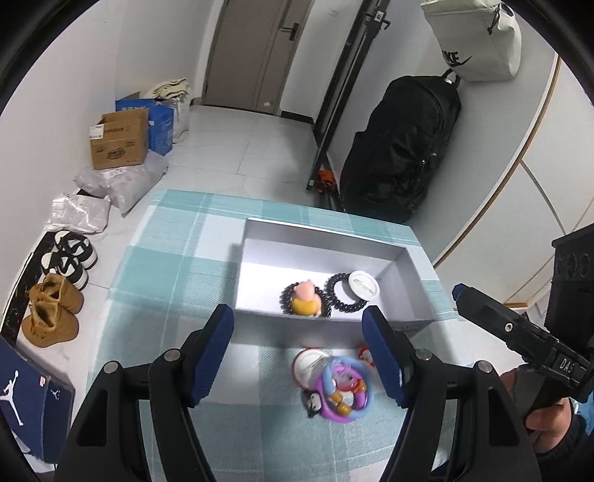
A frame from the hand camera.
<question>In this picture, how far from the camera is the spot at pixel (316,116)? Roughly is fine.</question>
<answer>Estimated at 2.09 m.</answer>
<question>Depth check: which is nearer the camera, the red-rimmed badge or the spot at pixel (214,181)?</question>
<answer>The red-rimmed badge.</answer>
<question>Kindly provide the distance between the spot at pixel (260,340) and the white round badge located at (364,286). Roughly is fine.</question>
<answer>Looks like 0.14 m.</answer>
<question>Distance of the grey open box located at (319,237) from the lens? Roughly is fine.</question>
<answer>0.23 m.</answer>
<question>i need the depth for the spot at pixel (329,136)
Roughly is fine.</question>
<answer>Looks like 0.99 m.</answer>
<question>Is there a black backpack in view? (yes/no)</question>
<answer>yes</answer>
